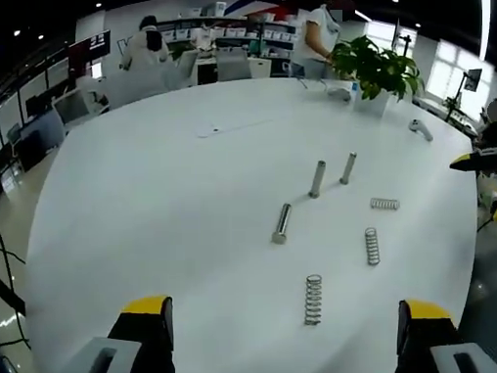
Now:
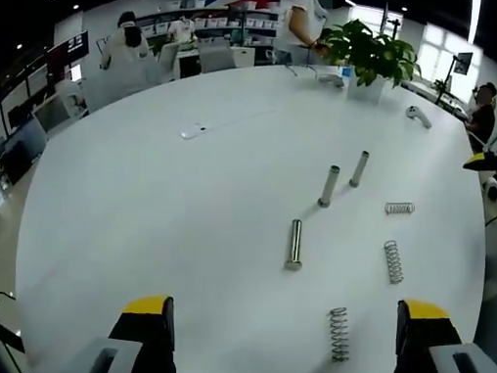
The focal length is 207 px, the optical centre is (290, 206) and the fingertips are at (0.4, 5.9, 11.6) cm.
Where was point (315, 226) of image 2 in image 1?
[303, 213]
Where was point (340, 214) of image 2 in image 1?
[329, 206]
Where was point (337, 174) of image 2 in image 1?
[323, 168]
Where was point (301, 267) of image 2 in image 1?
[286, 241]
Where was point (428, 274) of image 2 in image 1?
[407, 263]
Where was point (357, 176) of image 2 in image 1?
[346, 175]
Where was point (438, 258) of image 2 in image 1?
[420, 251]
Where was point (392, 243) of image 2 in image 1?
[372, 230]
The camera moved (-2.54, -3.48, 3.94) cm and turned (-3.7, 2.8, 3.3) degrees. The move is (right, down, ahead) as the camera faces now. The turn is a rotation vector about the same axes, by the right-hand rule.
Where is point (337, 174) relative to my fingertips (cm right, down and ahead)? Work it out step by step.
In image 1: (323, 168)
Lens distortion: small
Corrected for the turn = (323, 168) rotated by (3.7, -2.8, -3.3) degrees = (310, 153)
Shift in x = 310 - 337 = -27 px
Pixels from centre = 310 - 290 = 20 px
Depth = (focal length · move right - pixels from centre · move ahead) / shift = (207 · (-2.54) - 20 · 3.94) / (-27) = (-525.78 - 78.8) / (-27) = -604.58 / (-27) = 22.4 cm
Right of the camera = (x - centre x) · depth / focal length = (337 - 290) · 22.4 / 207 = 5.1 cm
Down from the camera = (y - centre y) · depth / focal length = (174 - 206) · 22.4 / 207 = -3.5 cm
Offset = (right, down, depth) - fingertips = (5.1, -3.5, 22.4) - (0.4, 5.9, 11.6) = (4.7, -9.4, 10.8) cm
Between the fingers? no
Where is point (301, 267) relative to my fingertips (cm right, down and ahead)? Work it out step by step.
In image 1: (286, 241)
Lens distortion: small
Corrected for the turn = (286, 241) rotated by (3.7, -2.8, -3.3) degrees = (278, 228)
Shift in y = 228 - 267 = -39 px
Pixels from centre = 228 - 206 = 22 px
Depth = (focal length · move down - pixels from centre · move ahead) / shift = (207 · (-3.48) - 22 · 3.94) / (-39) = (-720.36 - 86.68) / (-39) = -807.04 / (-39) = 20.7 cm
Right of the camera ≈ 1.2 cm
Down from the camera ≈ 6.3 cm
Offset = (right, down, depth) - fingertips = (1.2, 6.3, 20.7) - (0.4, 5.9, 11.6) = (0.8, 0.4, 9.1) cm
Between the fingers? no
